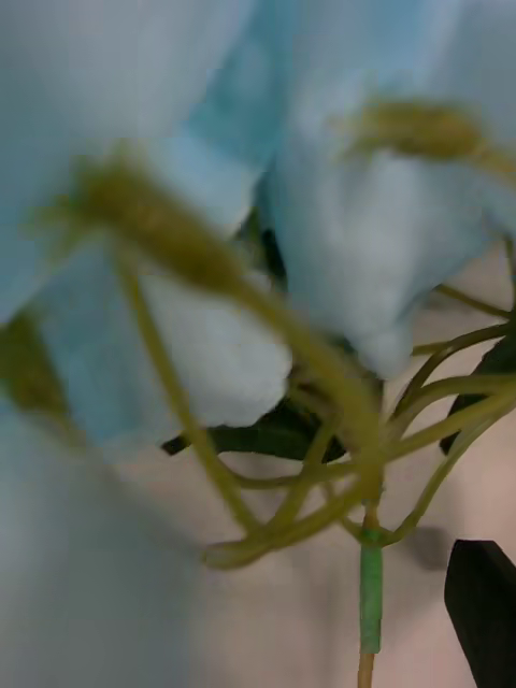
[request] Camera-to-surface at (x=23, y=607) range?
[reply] 4.1 inches
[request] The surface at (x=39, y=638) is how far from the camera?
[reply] 4.2 inches
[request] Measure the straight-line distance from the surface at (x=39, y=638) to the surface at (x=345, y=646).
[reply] 3.1 inches
